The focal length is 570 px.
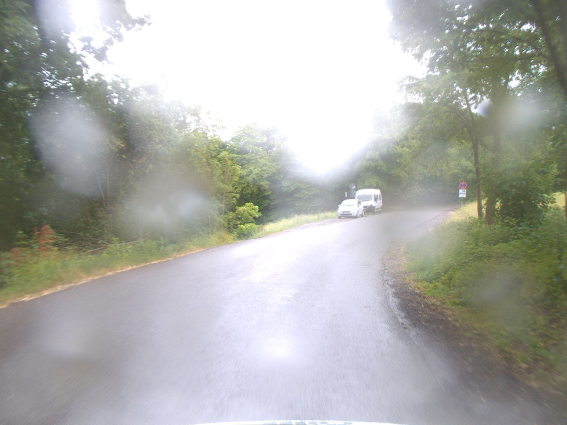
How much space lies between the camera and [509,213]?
14.9m

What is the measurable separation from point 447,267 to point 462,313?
3809 millimetres

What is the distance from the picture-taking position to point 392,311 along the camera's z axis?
8.92 metres

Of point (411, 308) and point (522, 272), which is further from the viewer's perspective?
point (522, 272)

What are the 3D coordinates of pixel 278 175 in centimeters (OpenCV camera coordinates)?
(-71, -490, 7946)

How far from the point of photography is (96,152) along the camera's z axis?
2325cm

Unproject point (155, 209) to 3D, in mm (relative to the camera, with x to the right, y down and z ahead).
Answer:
(-5772, -127, 25663)

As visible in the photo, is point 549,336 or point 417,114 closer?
point 549,336

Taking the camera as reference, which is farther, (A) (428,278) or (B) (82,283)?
(A) (428,278)

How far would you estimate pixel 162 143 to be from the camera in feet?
87.2

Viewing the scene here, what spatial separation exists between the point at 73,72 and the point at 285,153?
59797 millimetres

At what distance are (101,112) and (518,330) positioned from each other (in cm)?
1952

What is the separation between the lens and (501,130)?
60.2 feet

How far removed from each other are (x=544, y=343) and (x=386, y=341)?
6.23 feet

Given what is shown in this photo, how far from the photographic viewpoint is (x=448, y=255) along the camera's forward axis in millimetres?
13106

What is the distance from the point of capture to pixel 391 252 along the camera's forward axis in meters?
18.4

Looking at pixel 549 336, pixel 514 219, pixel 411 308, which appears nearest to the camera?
pixel 549 336

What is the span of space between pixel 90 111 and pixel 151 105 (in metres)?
3.41

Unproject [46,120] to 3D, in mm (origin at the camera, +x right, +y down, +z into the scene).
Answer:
(-7914, -2914, 19004)

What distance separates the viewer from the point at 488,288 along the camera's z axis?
34.5ft

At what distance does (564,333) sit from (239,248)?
1309cm

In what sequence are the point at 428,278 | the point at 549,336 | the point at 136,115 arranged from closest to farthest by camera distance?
the point at 549,336, the point at 428,278, the point at 136,115

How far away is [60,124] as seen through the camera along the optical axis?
19519 millimetres
